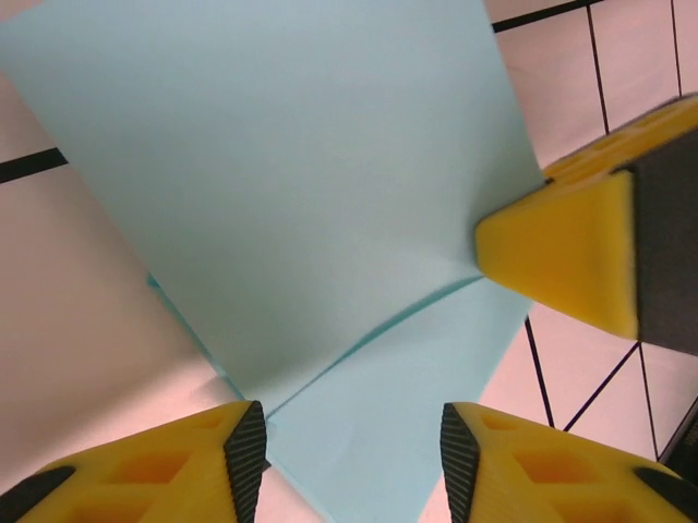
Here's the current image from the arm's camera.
**Question:** Using the camera on my hand, how far up or down is the paper at pixel x=305, y=163 from where I point in meters?
**Answer:** 0.049 m up

**Question:** Say the depth of the paper at pixel x=305, y=163. [meters]
**Answer:** 0.097 m

**Question:** Would the gripper have to move left or right to meet the paper at pixel x=305, y=163?
**Answer:** left

